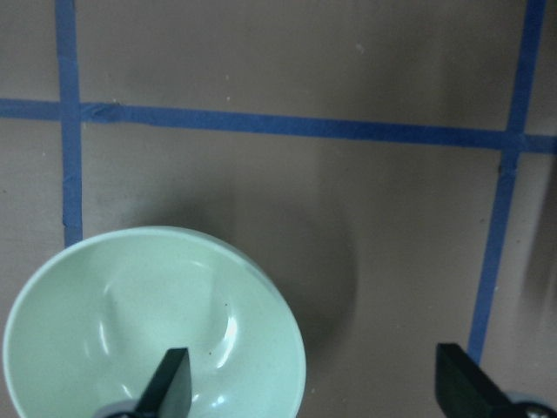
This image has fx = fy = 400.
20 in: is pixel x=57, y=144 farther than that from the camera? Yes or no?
No.
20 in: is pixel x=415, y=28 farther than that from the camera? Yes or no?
No.
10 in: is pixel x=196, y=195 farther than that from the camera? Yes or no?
No.
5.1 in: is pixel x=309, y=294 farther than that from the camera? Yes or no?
Yes.
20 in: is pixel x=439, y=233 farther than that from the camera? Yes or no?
No.
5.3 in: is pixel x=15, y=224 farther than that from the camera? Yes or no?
Yes.
